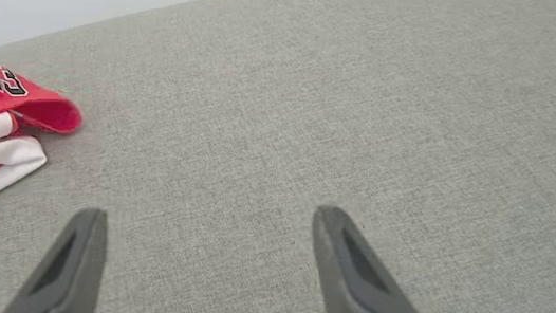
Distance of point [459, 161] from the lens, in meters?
roughly 0.258 meters
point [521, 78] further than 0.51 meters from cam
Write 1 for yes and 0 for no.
0
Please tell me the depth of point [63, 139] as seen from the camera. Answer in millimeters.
roughly 279 millimeters
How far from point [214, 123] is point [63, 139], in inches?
roughly 3.3 inches
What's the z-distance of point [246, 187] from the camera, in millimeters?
roughly 246 millimeters
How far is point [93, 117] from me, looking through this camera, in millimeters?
roughly 292 millimeters
